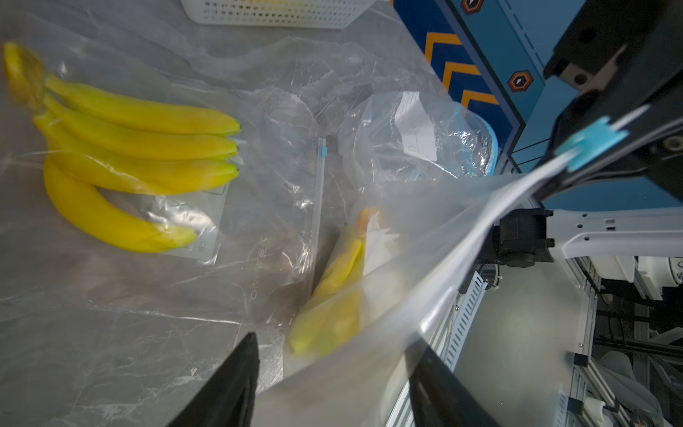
How far past the fingertips, in the pointing direction, is the yellow banana near column 79, row 202, in inches? Use a full sentence.
Along the tool axis, the yellow banana near column 79, row 202 sits beyond the tool tip by 5.6 in.
how far left-right is the yellow banana near column 79, row 202 relative to the hand
Measure in inches. Use a full sentence.
The horizontal offset in the image from the tool tip to the yellow banana near column 79, row 202 is 9.5 in left.
